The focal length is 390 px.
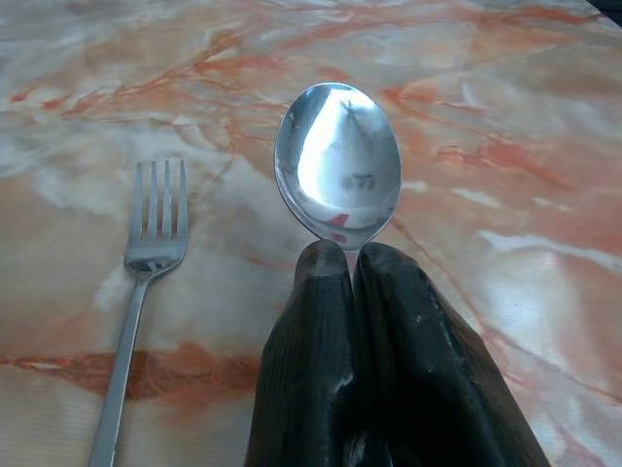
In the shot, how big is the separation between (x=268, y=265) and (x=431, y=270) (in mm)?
63

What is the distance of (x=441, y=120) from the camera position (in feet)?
0.753

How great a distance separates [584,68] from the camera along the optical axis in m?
0.282

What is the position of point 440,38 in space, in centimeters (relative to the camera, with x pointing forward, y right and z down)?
(31.6, 10.5, -15.3)

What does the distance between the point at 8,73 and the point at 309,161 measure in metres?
0.248

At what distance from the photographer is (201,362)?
0.412 feet

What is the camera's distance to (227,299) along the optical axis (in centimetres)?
14.1

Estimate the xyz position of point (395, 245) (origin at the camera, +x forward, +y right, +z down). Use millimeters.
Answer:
(158, 34, 7)

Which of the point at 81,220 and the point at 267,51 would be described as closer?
the point at 81,220

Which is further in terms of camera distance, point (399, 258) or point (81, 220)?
point (81, 220)

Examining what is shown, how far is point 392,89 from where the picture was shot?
9.94 inches

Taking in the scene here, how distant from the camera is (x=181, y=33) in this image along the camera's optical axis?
12.06 inches

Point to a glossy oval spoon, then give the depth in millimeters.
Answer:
[338, 161], 126 millimeters

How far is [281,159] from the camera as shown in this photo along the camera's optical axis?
0.405ft

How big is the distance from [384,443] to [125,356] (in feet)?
0.295

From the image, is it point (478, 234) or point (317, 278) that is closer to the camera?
point (317, 278)

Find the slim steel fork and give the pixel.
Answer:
(145, 263)

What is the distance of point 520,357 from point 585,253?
0.064 metres

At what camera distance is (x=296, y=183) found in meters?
0.125
